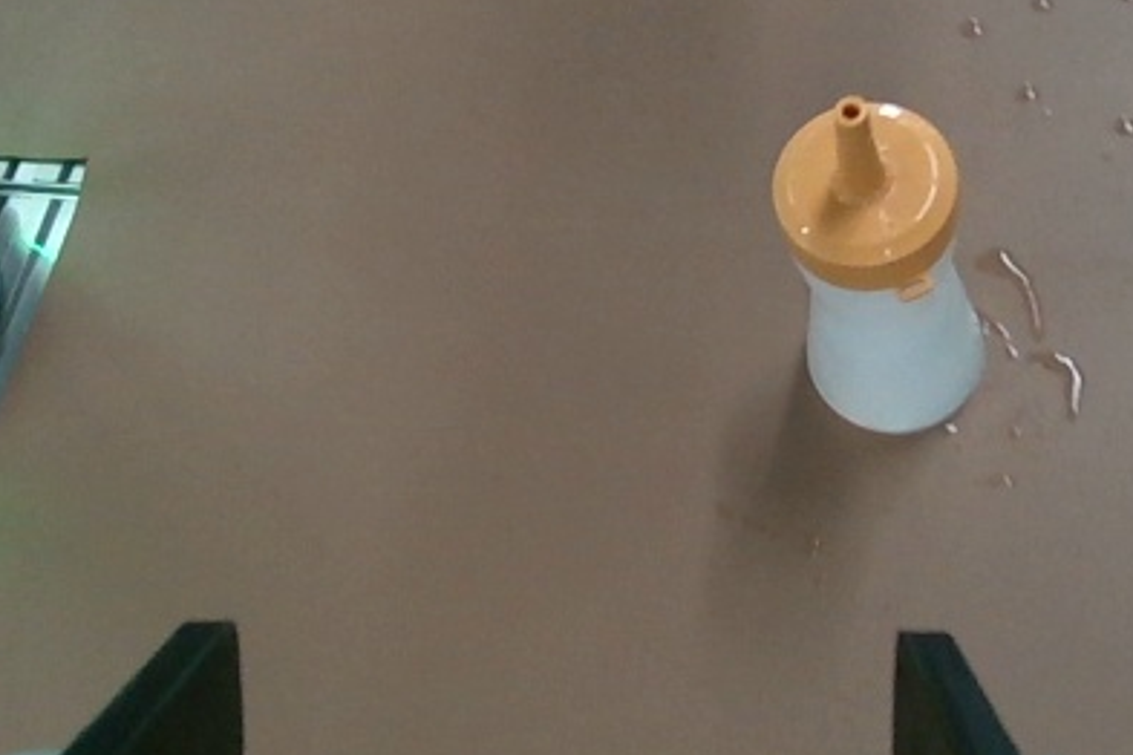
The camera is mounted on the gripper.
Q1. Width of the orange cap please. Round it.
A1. roughly 5 cm

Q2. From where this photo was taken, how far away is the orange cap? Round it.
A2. roughly 31 cm

